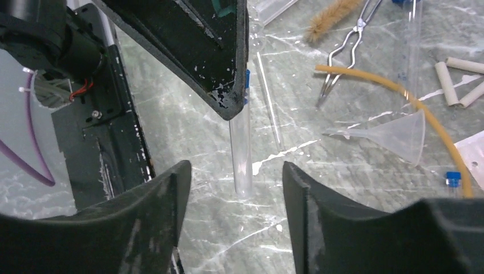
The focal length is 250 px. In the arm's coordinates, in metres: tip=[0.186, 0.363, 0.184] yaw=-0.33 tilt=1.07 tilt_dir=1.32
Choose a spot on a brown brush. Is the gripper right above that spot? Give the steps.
Brown brush: at (315, 31)
Where the gripper would land: (261, 176)
Error right in the picture ≈ 0.074 m
Error up in the picture ≈ 0.187 m
Picture right, in the arm's axes = (cos(yaw), sin(yaw)) = (cos(-0.33), sin(-0.33)) = (0.946, -0.324)
Picture up, in the arm's axes = (-sin(yaw), cos(yaw)) = (0.324, 0.946)
Move = error right × picture right + error up × picture up = 0.074 × (0.946, -0.324) + 0.187 × (0.324, 0.946) = (0.131, 0.153) m
Target = tip + move = (0.186, 0.363) + (0.131, 0.153) = (0.317, 0.516) m
Length of the move = √(0.131² + 0.153²) = 0.201 m
Lined up (within 0.02 m)? 0.201 ≥ 0.02, so no
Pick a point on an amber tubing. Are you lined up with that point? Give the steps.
Amber tubing: at (375, 78)
Where the gripper would land: (261, 176)
Error right in the picture ≈ 0.146 m
Error up in the picture ≈ 0.122 m
Picture right, in the arm's axes = (cos(yaw), sin(yaw)) = (cos(-0.33), sin(-0.33)) = (0.946, -0.324)
Picture up, in the arm's axes = (-sin(yaw), cos(yaw)) = (0.324, 0.946)
Move = error right × picture right + error up × picture up = 0.146 × (0.946, -0.324) + 0.122 × (0.324, 0.946) = (0.178, 0.068) m
Target = tip + move = (0.186, 0.363) + (0.178, 0.068) = (0.364, 0.431) m
Length of the move = √(0.178² + 0.068²) = 0.191 m
Lined up (within 0.02 m)? 0.191 ≥ 0.02, so no
